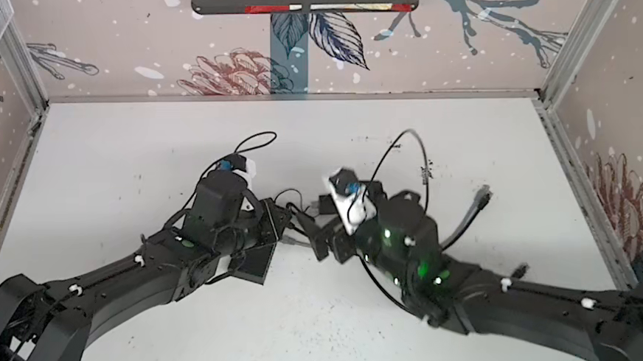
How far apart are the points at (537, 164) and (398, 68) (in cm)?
36.2
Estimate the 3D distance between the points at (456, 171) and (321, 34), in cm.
40.9
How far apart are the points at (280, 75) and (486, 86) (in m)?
0.500
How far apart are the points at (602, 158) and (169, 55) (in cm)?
94.6
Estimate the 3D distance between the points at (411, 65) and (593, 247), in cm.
52.3
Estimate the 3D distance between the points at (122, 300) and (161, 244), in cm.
11.9
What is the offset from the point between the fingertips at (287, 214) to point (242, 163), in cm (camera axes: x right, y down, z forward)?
-7.2, -8.7, -5.4
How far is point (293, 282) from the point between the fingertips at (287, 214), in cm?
14.0
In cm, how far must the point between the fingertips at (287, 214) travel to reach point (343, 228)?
15.2
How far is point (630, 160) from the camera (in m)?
1.010
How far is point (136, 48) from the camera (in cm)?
119.2
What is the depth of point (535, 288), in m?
0.566
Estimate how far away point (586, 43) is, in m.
1.154
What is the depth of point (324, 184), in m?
0.755
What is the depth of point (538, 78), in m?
1.261
